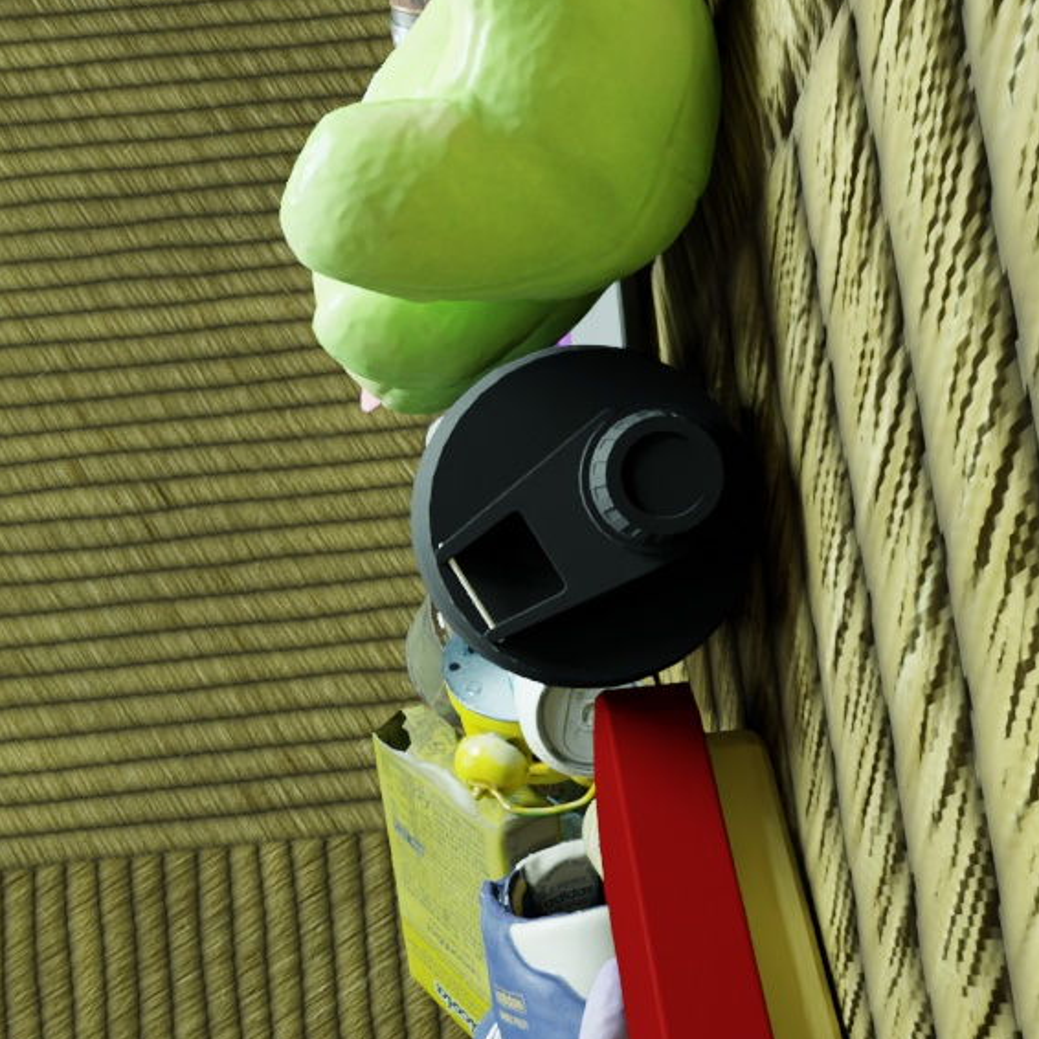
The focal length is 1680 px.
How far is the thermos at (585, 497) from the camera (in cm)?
46.4
